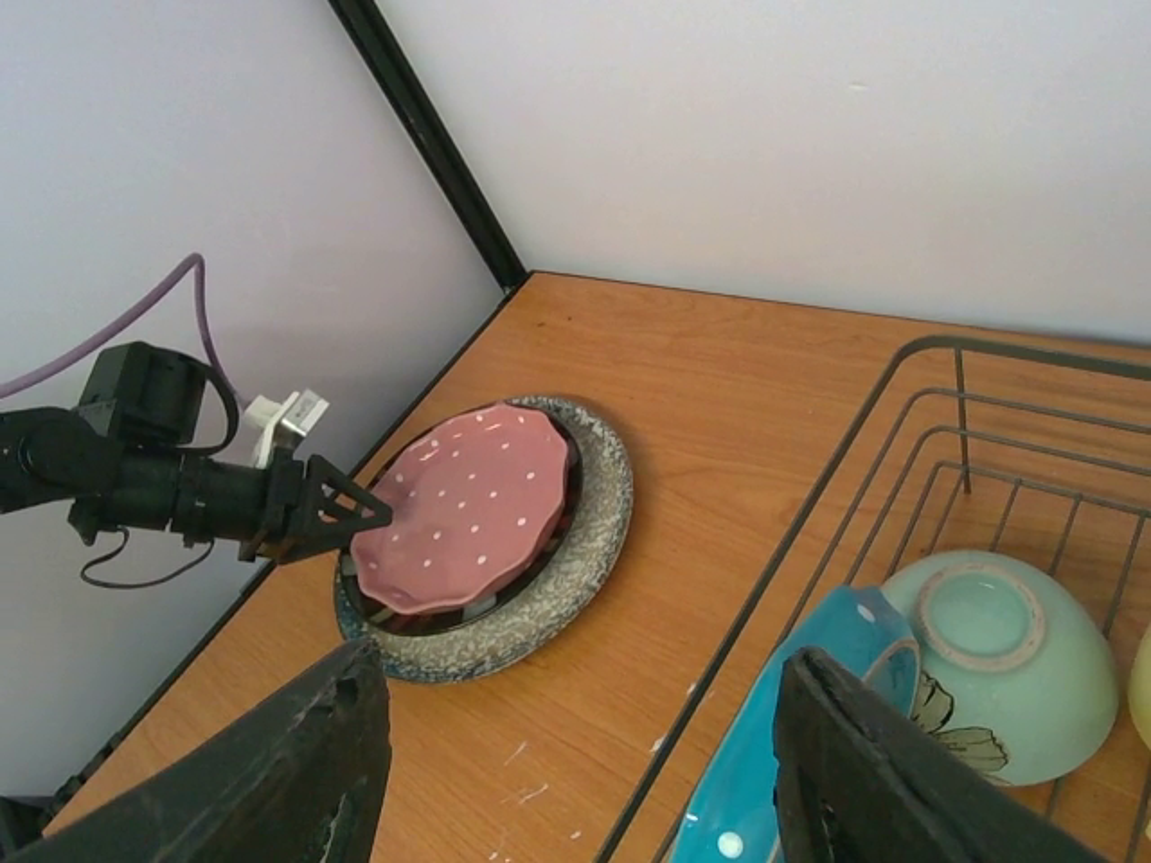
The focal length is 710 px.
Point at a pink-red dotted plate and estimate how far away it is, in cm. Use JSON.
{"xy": [473, 493], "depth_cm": 57.7}
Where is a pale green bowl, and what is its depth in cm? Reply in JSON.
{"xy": [1017, 693], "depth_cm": 31.2}
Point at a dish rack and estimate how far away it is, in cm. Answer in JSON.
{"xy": [1036, 475], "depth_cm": 43.9}
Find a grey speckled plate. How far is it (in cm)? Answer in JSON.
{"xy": [497, 639], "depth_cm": 49.8}
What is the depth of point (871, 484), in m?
0.482
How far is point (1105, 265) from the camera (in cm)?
44.6
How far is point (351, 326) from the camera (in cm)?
76.5
